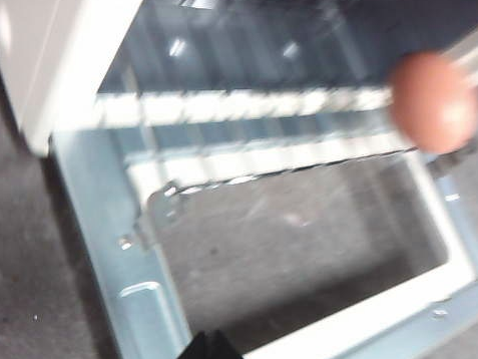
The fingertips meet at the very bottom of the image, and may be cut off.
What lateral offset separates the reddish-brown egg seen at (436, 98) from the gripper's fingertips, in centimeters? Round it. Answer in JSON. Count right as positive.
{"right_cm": 14}
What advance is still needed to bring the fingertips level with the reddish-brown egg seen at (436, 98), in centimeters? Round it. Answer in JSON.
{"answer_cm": 18}
